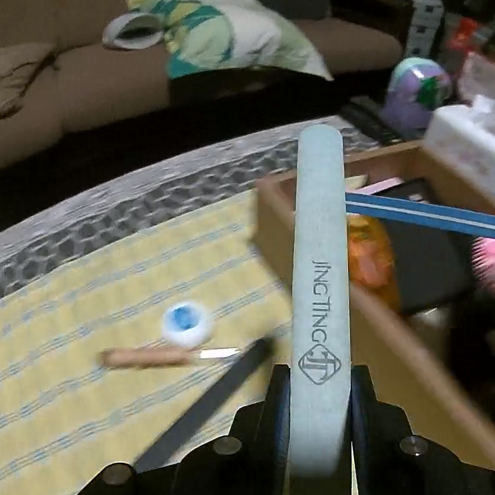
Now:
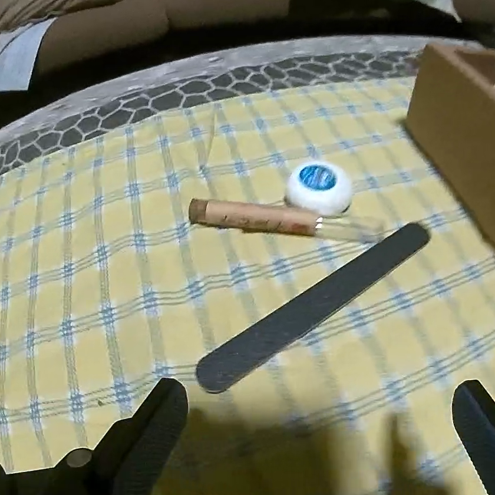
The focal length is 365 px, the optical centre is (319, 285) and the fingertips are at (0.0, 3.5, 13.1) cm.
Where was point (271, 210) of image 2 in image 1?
[156, 352]
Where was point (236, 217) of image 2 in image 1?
[132, 361]
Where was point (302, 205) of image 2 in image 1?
[176, 343]
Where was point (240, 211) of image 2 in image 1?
[134, 357]
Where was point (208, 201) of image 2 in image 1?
[111, 350]
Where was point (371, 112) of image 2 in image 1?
[228, 235]
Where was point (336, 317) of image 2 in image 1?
[210, 424]
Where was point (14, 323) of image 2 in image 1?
out of view
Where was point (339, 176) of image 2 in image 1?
[201, 312]
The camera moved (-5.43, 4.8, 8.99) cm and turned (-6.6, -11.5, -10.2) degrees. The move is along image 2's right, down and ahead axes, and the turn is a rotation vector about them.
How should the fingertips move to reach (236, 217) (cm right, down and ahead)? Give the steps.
Match in image 1: (132, 361)
Lens distortion: too large to triangulate
Depth by eye ≈ 21.7 cm
Right of the camera ≈ -5.1 cm
Down from the camera ≈ -4.2 cm
From the fingertips = (right, down, depth) - fingertips = (-5.1, -4.2, 21.7) - (0.0, 3.5, 13.1) = (-5.1, -7.7, 8.6) cm
If I closed now, would that point be between the fingertips? no
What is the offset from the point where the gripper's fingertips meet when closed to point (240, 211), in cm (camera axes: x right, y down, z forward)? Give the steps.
Match in image 1: (134, 357)
Lens distortion: too large to triangulate
Depth by eye ≈ 21.7 cm
Right of the camera = (x - centre x) * depth / focal length = (240 - 319) * 21.7 / 365 = -4.7 cm
Down from the camera = (y - centre y) * depth / focal length = (211 - 285) * 21.7 / 365 = -4.4 cm
From the fingertips = (right, down, depth) - fingertips = (-4.7, -4.4, 21.7) - (0.0, 3.5, 13.1) = (-4.7, -7.9, 8.6) cm
If I closed now, would that point be between the fingertips? no
